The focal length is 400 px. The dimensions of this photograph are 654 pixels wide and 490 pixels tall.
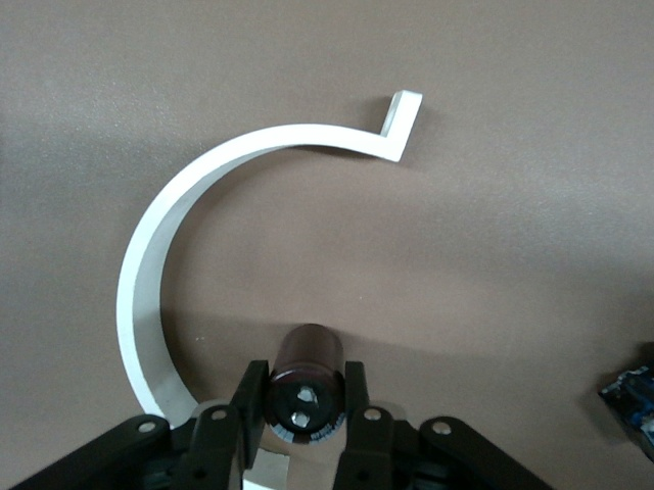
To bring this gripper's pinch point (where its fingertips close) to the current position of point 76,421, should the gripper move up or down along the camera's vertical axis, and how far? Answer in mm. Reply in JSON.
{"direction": "down", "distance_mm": 21}

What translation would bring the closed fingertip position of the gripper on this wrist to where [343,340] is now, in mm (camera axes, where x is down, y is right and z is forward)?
(-21, 17, 16)

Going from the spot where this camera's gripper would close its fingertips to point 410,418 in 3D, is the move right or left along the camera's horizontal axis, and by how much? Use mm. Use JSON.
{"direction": "right", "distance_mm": 48}

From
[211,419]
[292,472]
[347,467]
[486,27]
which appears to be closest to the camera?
[347,467]

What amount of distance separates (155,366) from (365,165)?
0.124 m

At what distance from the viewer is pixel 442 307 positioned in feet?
0.583

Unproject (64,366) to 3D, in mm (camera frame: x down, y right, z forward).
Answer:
(56, -125, 185)

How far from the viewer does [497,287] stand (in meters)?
0.176

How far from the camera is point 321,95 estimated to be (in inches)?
6.41

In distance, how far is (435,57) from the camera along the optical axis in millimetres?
160

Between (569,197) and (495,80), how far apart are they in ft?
0.195

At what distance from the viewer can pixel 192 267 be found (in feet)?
0.574

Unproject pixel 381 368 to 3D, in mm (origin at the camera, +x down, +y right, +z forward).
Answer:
(55, 24, 183)

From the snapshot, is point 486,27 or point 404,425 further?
point 486,27

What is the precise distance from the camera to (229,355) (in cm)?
18.2

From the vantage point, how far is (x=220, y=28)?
159mm

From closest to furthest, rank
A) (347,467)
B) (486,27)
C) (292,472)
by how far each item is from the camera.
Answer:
(347,467), (486,27), (292,472)

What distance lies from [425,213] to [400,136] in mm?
43

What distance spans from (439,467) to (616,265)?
0.131m

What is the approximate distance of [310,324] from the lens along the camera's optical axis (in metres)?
0.179

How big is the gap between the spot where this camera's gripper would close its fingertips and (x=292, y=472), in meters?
0.054

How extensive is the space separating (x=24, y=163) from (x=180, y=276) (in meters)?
0.082

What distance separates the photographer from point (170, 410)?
6.50 inches

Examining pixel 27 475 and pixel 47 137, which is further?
pixel 27 475

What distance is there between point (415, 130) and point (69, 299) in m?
0.171

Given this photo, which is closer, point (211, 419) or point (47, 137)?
point (211, 419)

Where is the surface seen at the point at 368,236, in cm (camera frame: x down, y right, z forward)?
(-0.6, 1.7, 17.2)
